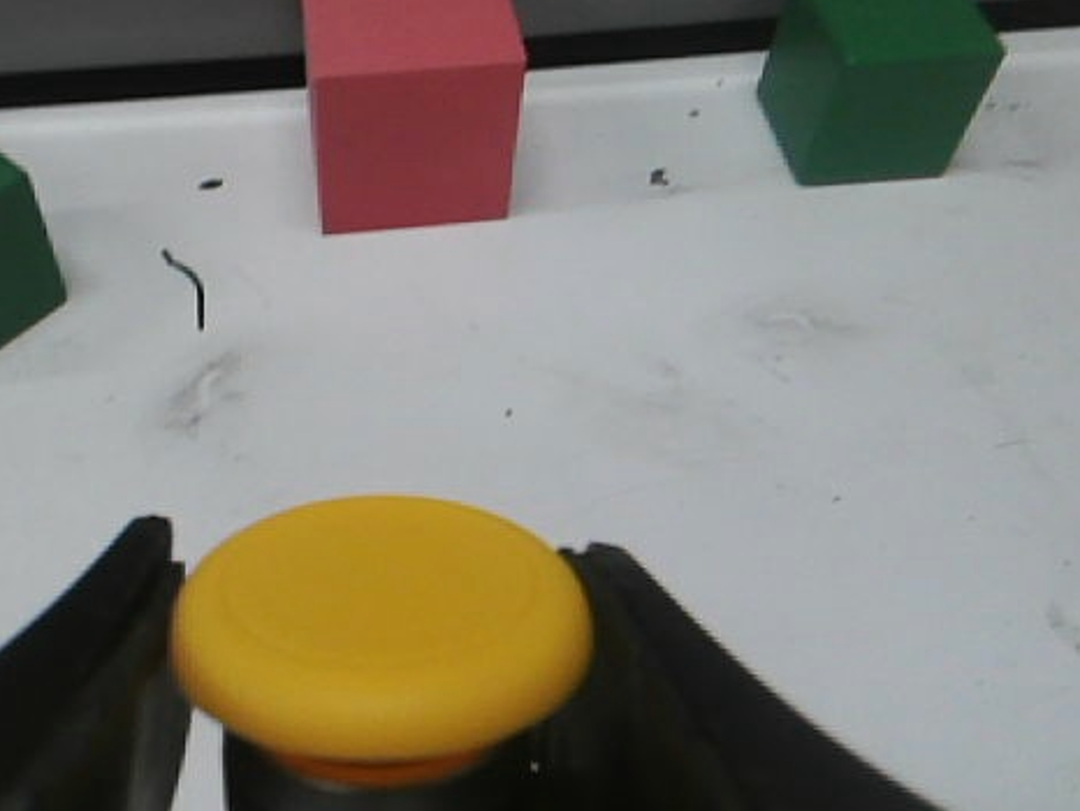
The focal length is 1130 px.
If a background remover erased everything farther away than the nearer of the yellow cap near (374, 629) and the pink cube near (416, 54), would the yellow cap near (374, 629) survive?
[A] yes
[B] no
[A]

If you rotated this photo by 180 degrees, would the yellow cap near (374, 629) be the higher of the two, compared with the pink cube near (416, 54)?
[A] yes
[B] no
[A]

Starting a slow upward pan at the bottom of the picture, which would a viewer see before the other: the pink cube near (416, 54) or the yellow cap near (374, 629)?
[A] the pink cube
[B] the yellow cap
[B]

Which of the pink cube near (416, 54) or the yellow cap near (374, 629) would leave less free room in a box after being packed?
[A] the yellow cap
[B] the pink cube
[B]

